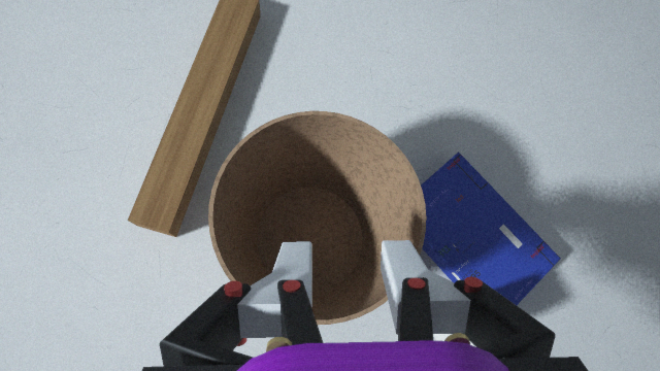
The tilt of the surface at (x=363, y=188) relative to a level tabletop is 78 deg.
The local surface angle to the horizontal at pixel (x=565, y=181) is 0 deg.
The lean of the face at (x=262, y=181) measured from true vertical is 12 deg.
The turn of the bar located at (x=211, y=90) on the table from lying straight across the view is 74 deg.
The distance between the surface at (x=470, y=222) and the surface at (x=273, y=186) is 11 cm.
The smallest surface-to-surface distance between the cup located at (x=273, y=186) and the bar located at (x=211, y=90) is 4 cm.
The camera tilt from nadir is 16 deg.
